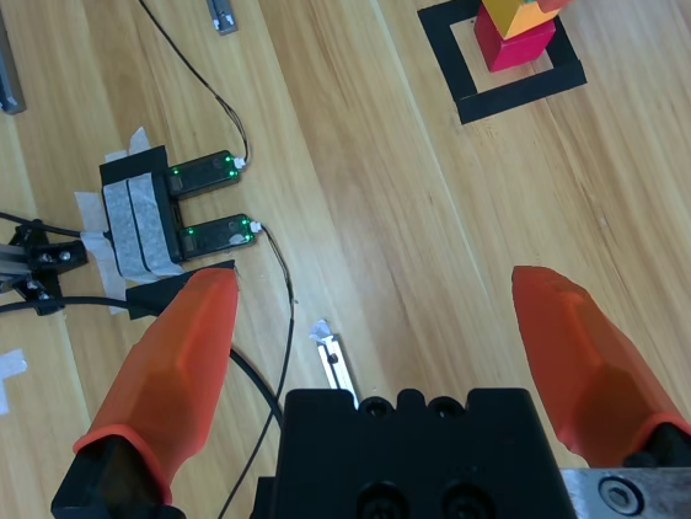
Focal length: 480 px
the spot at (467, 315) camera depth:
0.355 meters
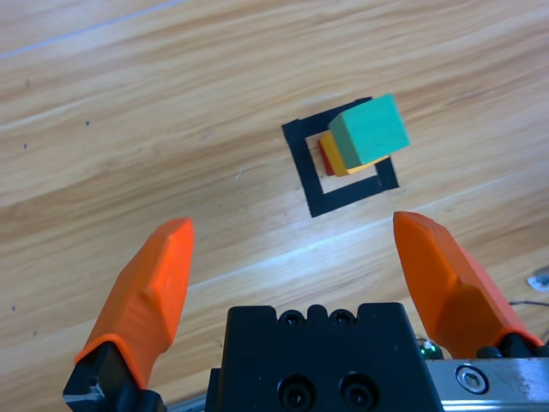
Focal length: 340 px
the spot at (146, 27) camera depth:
0.343 meters
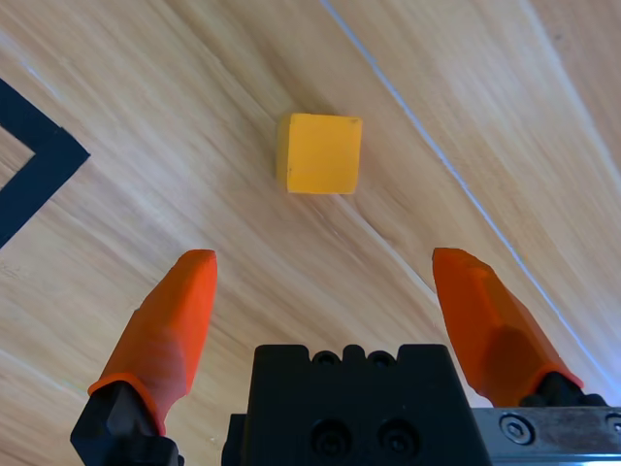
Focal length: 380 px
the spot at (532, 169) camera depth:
0.270 meters
